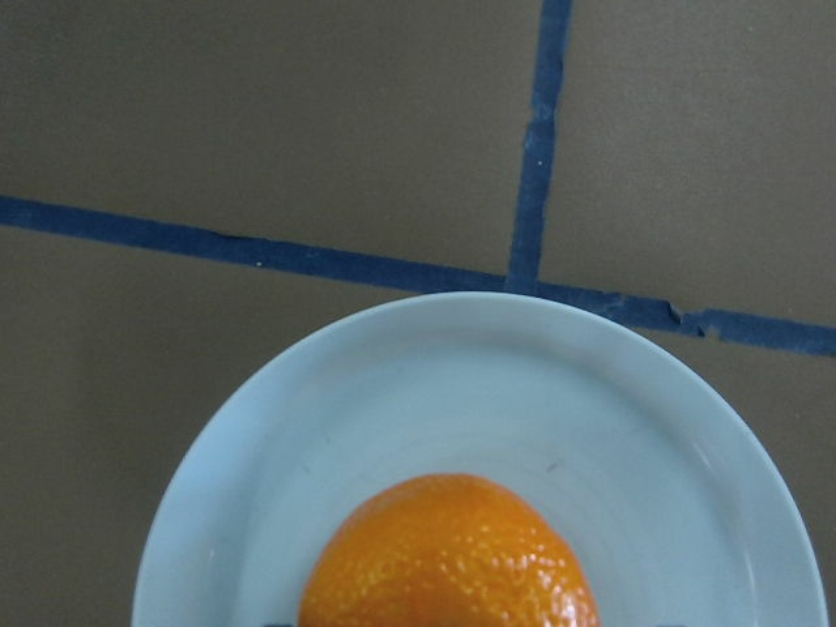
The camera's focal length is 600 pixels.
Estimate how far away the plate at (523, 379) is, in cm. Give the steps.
True size ≈ 16.4 cm
Edges: (183, 459), (770, 459)
Size in pixels = 770 − 183 = 587 px
Distance = focal length × true size ÷ size in pixels = 600 × 16.4 ÷ 587 = 16.8 cm
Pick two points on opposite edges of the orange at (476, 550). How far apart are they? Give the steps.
True size ≈ 6.8 cm
Edges: (324, 550), (571, 550)
Size in pixels = 571 − 324 = 247 px
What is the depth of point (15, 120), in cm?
20.4
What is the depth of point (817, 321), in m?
0.189
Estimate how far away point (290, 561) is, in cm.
18.2
